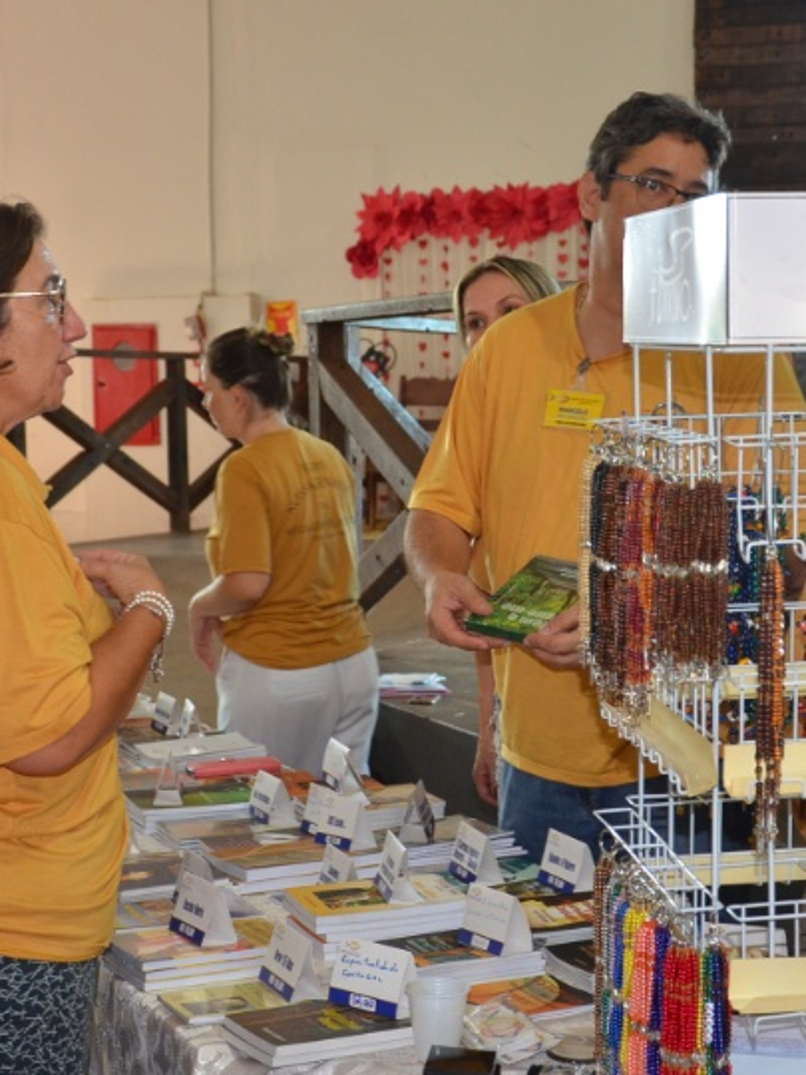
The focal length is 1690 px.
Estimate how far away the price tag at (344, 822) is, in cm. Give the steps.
Endpoints: (304, 820), (370, 820)
Actual span ≈ 10.7 cm
Span in the image = 370 − 304 = 66 px
Depth = focal length × actual span ÷ span in the image = 1690 × 10.7 ÷ 66 = 274.0 cm
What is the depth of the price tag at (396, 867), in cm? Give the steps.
Endpoints: (387, 831), (403, 903)
Actual span ≈ 10.4 cm
Span in the image = √((403 − 387)² + (903 − 831)²) = 74 px
Depth = focal length × actual span ÷ span in the image = 1690 × 10.4 ÷ 74 = 237.5 cm
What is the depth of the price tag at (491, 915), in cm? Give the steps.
Endpoints: (459, 932), (531, 931)
Actual span ≈ 9.4 cm
Span in the image = √((531 − 459)² + (932 − 931)²) = 72 px
Depth = focal length × actual span ÷ span in the image = 1690 × 9.4 ÷ 72 = 220.6 cm
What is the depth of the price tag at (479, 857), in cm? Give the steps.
Endpoints: (470, 820), (470, 885)
Actual span ≈ 9.7 cm
Span in the image = 885 − 820 = 65 px
Depth = focal length × actual span ÷ span in the image = 1690 × 9.7 ÷ 65 = 252.2 cm
